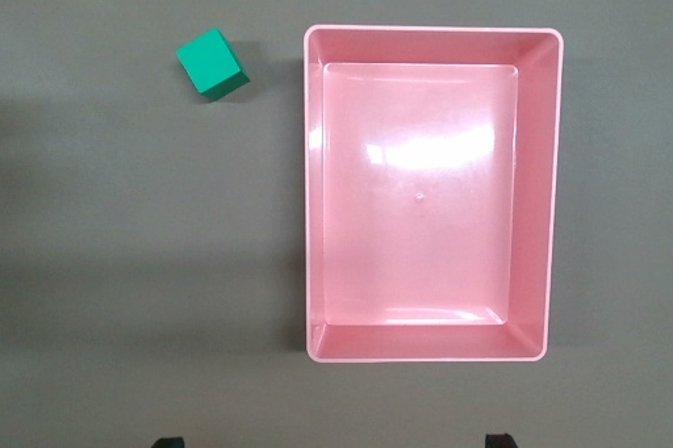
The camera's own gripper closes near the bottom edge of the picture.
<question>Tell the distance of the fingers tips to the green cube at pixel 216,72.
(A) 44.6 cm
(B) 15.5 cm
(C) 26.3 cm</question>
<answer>(A)</answer>
